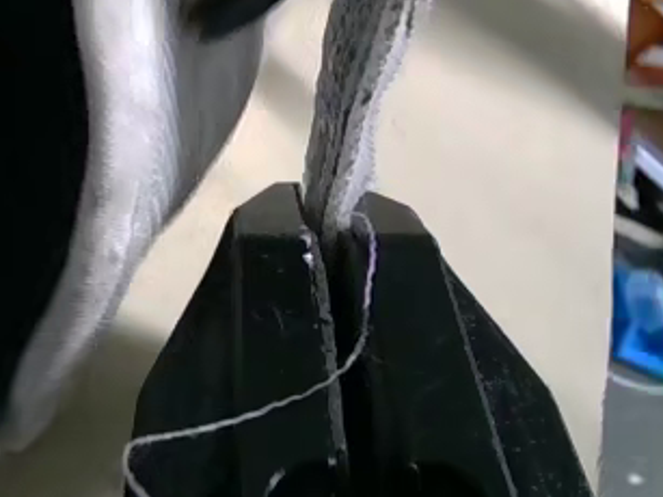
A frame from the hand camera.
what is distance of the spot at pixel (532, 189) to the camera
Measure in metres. That's 0.192 metres.
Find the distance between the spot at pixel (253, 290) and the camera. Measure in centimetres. Roughly 7.0 centimetres.
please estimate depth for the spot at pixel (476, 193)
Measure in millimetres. 177 millimetres, roughly.
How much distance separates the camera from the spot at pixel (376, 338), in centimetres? It's 6.9 centimetres away.
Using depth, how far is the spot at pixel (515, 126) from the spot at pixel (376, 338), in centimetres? I get 14.4 centimetres.
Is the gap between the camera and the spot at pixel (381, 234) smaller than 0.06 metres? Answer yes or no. No.
